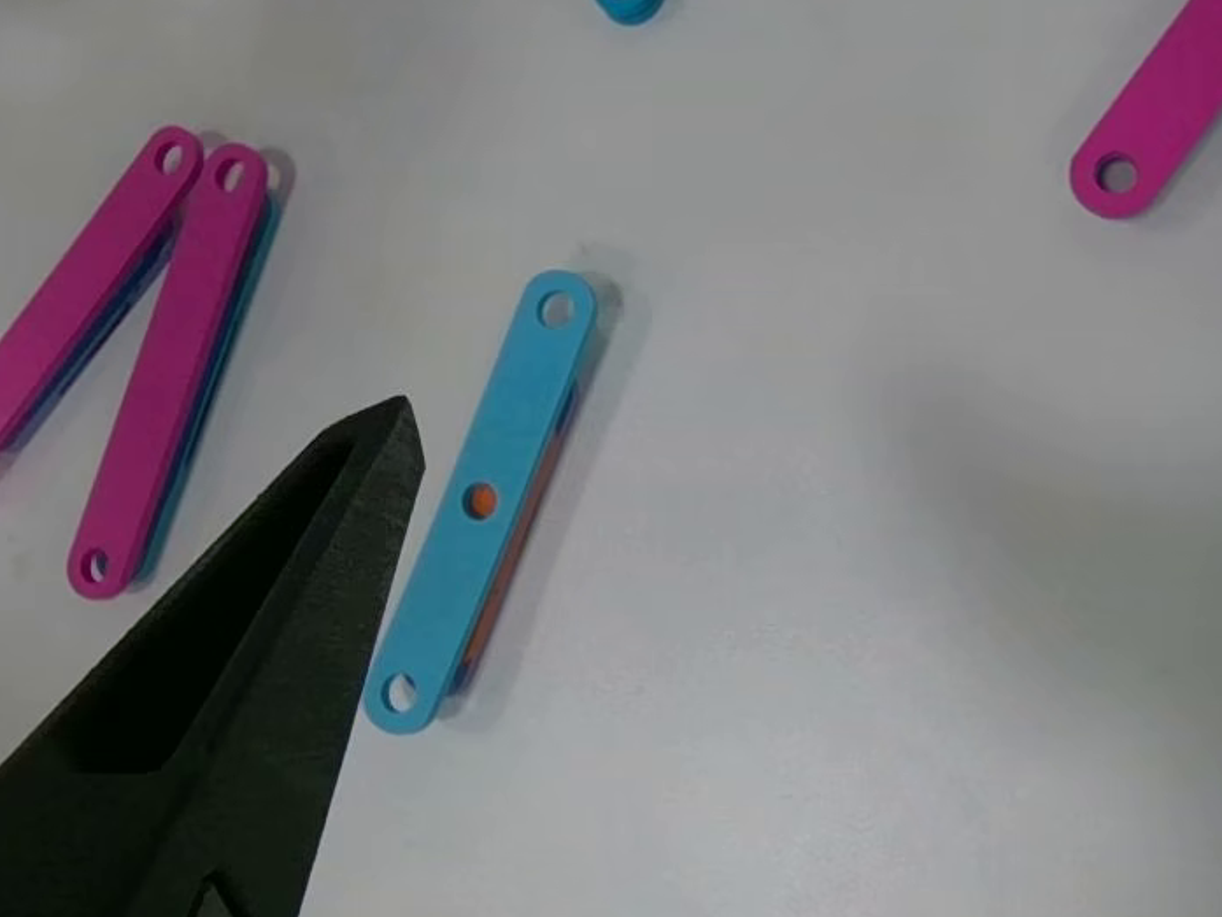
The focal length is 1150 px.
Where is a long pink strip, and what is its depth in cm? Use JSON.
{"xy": [169, 379], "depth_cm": 30.6}
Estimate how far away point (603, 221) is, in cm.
29.1
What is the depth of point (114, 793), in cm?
7.6
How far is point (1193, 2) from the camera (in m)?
0.25
